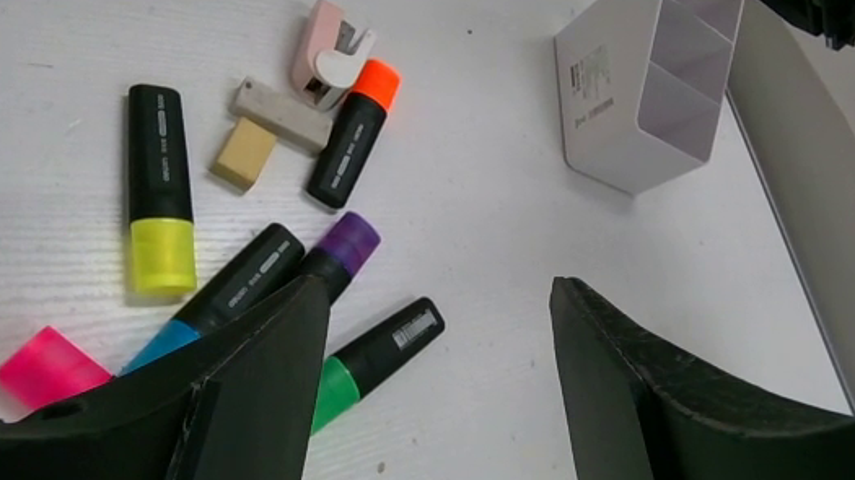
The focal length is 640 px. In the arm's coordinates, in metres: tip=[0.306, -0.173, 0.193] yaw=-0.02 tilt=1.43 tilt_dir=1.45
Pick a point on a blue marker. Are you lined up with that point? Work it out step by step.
Blue marker: pixel (267, 262)
Where the gripper would land if lowered vertically: (199, 421)
Error right in the image: about 0.014 m
Error up in the image: about 0.076 m
Image right, in the arm's axes = (cos(yaw), sin(yaw)) = (cos(-0.02), sin(-0.02)) = (1.000, -0.020)
Image up, in the arm's axes = (-sin(yaw), cos(yaw)) = (0.020, 1.000)
Move = error right * image right + error up * image up = 0.014 * (1.000, -0.020) + 0.076 * (0.020, 1.000) = (0.016, 0.076) m
Target = tip + move = (0.306, -0.173) + (0.016, 0.076) = (0.322, -0.097) m
Distance to move = sqrt(0.016^2 + 0.076^2) = 0.078 m
Lined up (within 0.02 m)? 0.078 >= 0.02, so no
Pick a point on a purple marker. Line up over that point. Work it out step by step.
Purple marker: pixel (347, 246)
Where the gripper would land if lowered vertically: (199, 421)
Error right in the image: about 0.055 m
Error up in the image: about 0.095 m
Image right, in the arm's axes = (cos(yaw), sin(yaw)) = (cos(-0.02), sin(-0.02)) = (1.000, -0.020)
Image up, in the arm's axes = (-sin(yaw), cos(yaw)) = (0.020, 1.000)
Move = error right * image right + error up * image up = 0.055 * (1.000, -0.020) + 0.095 * (0.020, 1.000) = (0.057, 0.094) m
Target = tip + move = (0.306, -0.173) + (0.057, 0.094) = (0.363, -0.079) m
Distance to move = sqrt(0.057^2 + 0.094^2) = 0.110 m
Lined up before moving (within 0.02 m)? 0.110 >= 0.02, so no
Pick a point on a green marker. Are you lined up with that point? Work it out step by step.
Green marker: pixel (386, 347)
Where the gripper would land if lowered vertically: (199, 421)
Error right in the image: about 0.085 m
Error up in the image: about 0.047 m
Image right, in the arm's axes = (cos(yaw), sin(yaw)) = (cos(-0.02), sin(-0.02)) = (1.000, -0.020)
Image up, in the arm's axes = (-sin(yaw), cos(yaw)) = (0.020, 1.000)
Move = error right * image right + error up * image up = 0.085 * (1.000, -0.020) + 0.047 * (0.020, 1.000) = (0.086, 0.045) m
Target = tip + move = (0.306, -0.173) + (0.086, 0.045) = (0.392, -0.128) m
Distance to move = sqrt(0.086^2 + 0.045^2) = 0.097 m
Lined up (within 0.02 m)? 0.097 >= 0.02, so no
